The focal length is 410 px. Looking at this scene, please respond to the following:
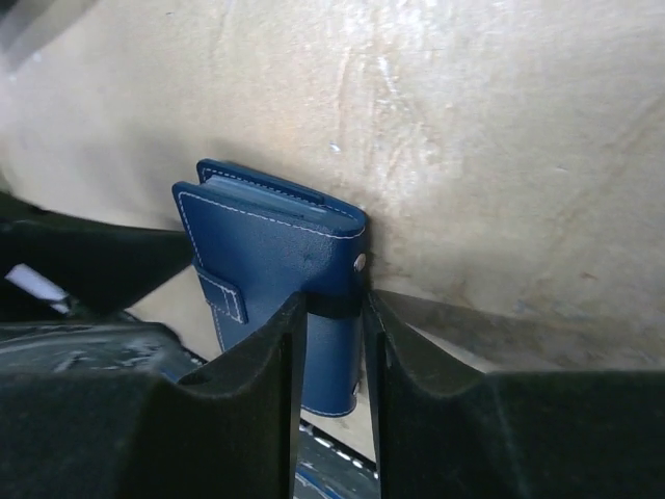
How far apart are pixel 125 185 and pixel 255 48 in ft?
0.541

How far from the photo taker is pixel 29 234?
7.28 inches

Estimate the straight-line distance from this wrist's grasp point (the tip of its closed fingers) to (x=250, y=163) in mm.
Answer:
60

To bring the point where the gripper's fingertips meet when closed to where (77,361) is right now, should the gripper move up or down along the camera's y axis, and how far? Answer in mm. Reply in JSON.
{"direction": "down", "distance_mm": 21}

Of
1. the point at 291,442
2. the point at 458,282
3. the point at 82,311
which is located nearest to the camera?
the point at 291,442

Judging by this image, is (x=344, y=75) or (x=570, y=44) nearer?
(x=570, y=44)

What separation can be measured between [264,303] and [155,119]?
0.323ft

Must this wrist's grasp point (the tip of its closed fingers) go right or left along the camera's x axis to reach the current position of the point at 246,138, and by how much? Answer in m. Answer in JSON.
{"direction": "left", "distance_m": 0.033}

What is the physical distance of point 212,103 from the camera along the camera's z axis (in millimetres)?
150

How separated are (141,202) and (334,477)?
8.40 inches

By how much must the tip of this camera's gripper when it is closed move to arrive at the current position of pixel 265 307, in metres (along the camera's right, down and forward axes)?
(-0.029, 0.005, 0.016)

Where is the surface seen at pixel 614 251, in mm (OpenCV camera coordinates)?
(59, -1, 87)

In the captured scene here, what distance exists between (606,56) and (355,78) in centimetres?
5.6

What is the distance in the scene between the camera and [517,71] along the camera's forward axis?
0.265 feet

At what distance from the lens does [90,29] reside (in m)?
0.178

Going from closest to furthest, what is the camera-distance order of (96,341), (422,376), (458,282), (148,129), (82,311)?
(422,376) → (458,282) → (96,341) → (148,129) → (82,311)

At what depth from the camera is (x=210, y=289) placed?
0.586ft

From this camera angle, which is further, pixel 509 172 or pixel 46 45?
pixel 46 45

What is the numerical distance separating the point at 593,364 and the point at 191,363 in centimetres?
31.4

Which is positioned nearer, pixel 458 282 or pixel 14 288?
pixel 458 282

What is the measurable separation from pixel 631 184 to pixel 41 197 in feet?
1.623

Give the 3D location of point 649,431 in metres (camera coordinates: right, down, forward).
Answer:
(0.024, 0.014, 0.031)

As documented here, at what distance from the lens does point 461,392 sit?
0.041 m

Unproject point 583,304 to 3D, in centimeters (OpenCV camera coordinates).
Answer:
(5.9, 1.2, 9.8)

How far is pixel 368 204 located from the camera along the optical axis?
126mm

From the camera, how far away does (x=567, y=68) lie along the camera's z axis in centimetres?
7.5

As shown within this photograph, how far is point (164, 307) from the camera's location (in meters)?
0.331
